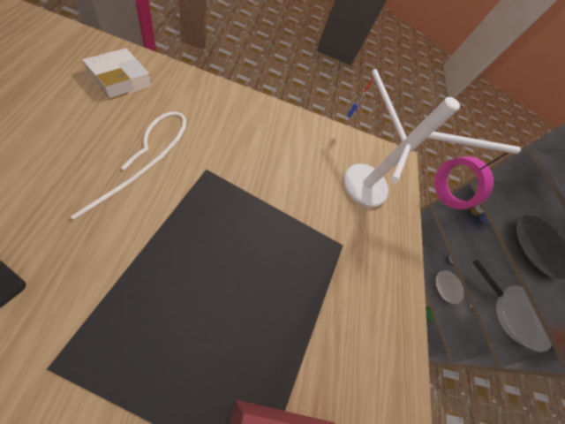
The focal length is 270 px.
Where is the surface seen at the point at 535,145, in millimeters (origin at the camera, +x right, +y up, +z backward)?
(800, 211, -839)

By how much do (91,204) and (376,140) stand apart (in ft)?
1.963

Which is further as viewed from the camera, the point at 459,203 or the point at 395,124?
the point at 459,203

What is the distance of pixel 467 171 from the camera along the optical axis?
2090 millimetres

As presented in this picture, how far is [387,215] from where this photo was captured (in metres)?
0.558

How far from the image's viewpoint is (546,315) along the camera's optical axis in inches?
33.21

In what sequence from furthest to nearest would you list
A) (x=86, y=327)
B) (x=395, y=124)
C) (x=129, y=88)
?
1. (x=129, y=88)
2. (x=395, y=124)
3. (x=86, y=327)

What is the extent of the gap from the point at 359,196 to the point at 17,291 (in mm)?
548

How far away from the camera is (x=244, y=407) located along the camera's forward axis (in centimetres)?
31.4

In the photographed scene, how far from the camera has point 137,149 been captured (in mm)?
467

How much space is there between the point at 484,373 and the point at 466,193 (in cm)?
101.0

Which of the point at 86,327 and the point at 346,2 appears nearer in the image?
the point at 86,327

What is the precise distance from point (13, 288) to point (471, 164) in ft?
2.361

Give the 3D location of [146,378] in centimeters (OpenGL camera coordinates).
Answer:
(-17.2, -21.1, -33.6)

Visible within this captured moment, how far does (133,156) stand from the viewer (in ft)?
1.485

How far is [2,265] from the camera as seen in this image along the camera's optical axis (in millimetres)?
337

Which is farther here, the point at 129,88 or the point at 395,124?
the point at 129,88

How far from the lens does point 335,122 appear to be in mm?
636

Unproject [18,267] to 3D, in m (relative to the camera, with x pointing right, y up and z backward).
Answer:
(-0.349, -0.073, -0.350)

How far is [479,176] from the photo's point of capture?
0.475 metres

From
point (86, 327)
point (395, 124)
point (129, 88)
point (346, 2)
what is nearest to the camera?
point (86, 327)

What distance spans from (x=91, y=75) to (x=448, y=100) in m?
0.609

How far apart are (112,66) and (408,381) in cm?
74.8
